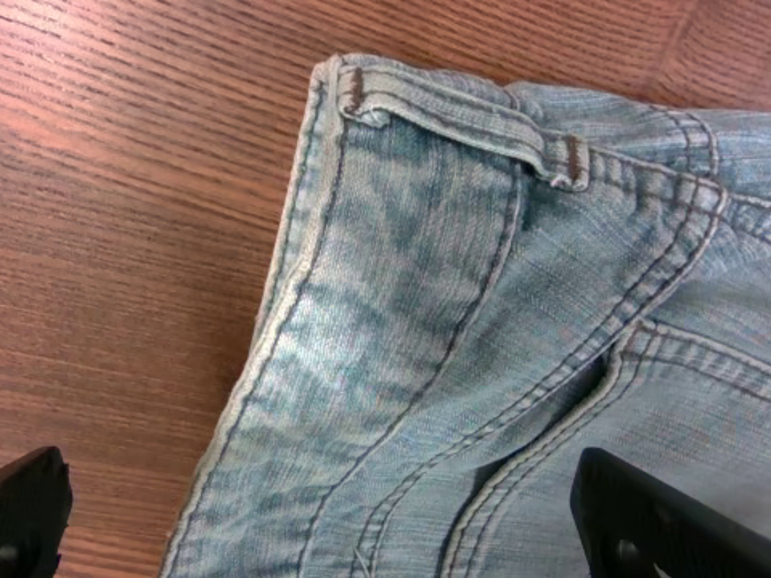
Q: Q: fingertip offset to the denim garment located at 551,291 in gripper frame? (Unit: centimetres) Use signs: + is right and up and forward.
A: (+5.7, +1.4, +4.6)
